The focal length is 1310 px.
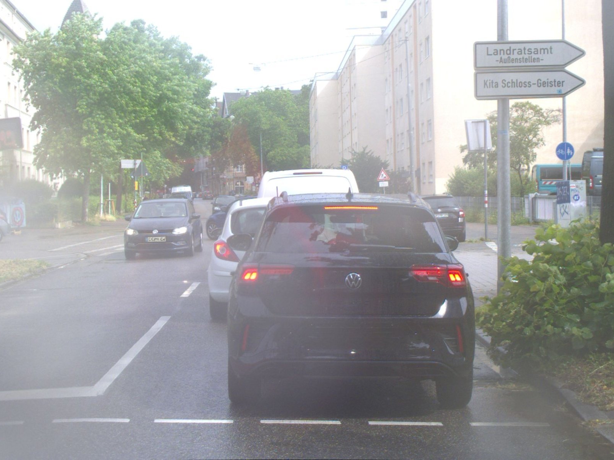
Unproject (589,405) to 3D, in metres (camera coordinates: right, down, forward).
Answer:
(1.97, 1.22, 9.21)

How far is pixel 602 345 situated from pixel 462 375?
196 cm

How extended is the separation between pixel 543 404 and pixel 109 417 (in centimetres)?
363

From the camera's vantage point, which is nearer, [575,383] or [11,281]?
[575,383]

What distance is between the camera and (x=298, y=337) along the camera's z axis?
897 centimetres

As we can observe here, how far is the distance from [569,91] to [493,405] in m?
8.46

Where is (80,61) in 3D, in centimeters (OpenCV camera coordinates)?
(-1124, -827, 6493)

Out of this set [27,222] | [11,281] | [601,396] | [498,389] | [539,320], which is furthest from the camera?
[27,222]

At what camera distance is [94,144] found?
210 feet

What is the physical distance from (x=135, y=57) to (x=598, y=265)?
57.3 meters

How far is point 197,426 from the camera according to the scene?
8885 millimetres

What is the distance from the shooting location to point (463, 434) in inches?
346

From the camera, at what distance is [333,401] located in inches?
354

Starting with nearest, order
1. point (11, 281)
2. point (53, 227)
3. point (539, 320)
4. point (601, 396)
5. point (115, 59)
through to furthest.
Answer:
point (601, 396) < point (539, 320) < point (11, 281) < point (53, 227) < point (115, 59)

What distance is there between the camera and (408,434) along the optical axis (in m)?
8.79

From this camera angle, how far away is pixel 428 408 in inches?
351

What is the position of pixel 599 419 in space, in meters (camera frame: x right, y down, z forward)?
(2.02, 1.30, 9.10)

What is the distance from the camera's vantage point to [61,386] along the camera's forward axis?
1074 cm

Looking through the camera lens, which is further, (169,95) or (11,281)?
(169,95)

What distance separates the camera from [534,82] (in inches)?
658

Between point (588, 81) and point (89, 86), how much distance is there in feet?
166

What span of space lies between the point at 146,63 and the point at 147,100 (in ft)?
7.10

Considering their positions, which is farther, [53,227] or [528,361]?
[53,227]
